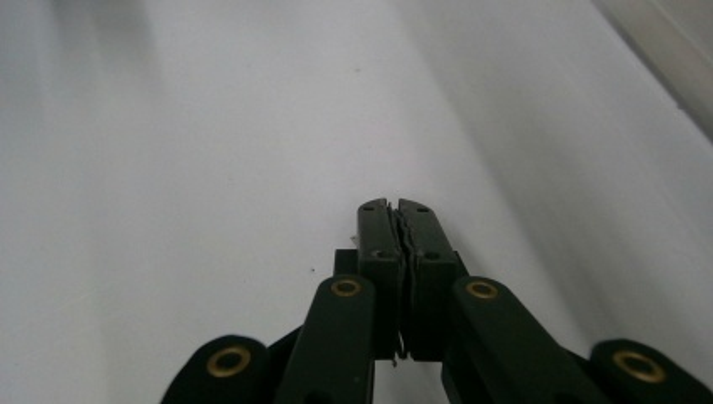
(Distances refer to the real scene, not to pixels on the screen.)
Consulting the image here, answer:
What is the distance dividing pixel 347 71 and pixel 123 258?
0.102 m

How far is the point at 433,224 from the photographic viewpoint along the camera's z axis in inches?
3.38

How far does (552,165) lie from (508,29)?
0.176ft

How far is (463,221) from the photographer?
113 millimetres

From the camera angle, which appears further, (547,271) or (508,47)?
(508,47)

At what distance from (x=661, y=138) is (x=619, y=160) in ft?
0.049

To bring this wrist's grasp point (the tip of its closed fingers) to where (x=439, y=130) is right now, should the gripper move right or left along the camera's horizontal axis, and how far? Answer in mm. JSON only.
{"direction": "right", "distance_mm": 19}

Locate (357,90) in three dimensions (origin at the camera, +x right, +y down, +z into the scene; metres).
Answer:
(0.001, -0.040, 0.132)

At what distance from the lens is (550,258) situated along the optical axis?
107mm

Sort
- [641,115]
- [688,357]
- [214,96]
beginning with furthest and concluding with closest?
[214,96] > [641,115] > [688,357]

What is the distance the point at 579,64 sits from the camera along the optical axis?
12.3 cm

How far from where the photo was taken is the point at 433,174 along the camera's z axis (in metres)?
0.119

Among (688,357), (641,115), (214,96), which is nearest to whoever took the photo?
(688,357)

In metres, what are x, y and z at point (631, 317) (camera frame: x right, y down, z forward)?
(0.076, 0.032, 0.099)

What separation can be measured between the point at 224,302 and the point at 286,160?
0.050 meters

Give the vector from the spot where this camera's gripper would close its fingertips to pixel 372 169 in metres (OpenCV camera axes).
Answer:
(-0.003, -0.017, 0.010)

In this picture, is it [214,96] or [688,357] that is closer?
[688,357]

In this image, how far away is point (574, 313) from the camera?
0.333 ft

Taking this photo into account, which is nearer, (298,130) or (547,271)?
(547,271)

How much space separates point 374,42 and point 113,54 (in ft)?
0.358

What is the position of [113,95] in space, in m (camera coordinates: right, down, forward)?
(-0.097, -0.043, 0.145)

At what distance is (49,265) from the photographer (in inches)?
4.99

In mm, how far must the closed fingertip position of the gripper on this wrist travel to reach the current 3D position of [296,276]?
32

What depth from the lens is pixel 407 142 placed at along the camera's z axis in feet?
0.404

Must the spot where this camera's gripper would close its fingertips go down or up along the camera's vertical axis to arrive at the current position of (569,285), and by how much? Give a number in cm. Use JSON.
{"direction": "down", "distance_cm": 1.7}

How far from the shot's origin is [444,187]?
0.383 feet

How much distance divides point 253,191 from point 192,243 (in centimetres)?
2.6
